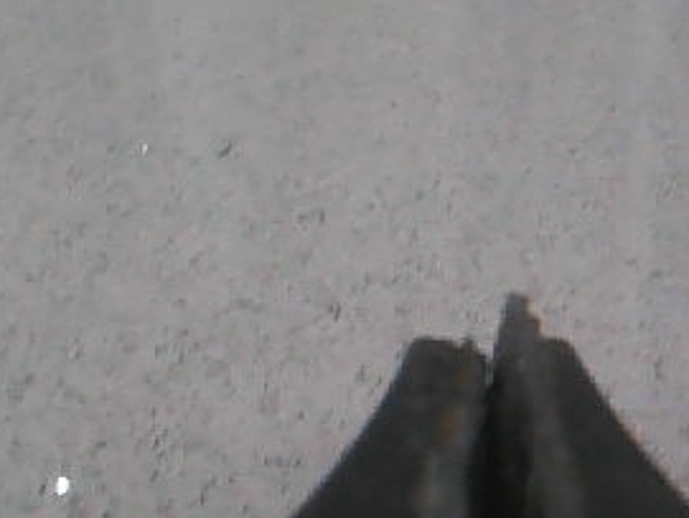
For the spot at (x=598, y=493) versus the spot at (x=92, y=138), closer to the camera is the spot at (x=598, y=493).
The spot at (x=319, y=110) is more remote from the camera than the spot at (x=458, y=445) by forty-two centimetres.
The camera depth at the spot at (x=115, y=377) is thirty-five centimetres.
The additional distance from the camera to the spot at (x=204, y=118), beyond the spot at (x=41, y=425), is eighteen centimetres.
The distance from the spot at (x=319, y=110) to the spot at (x=598, y=493) is forty-four centimetres.
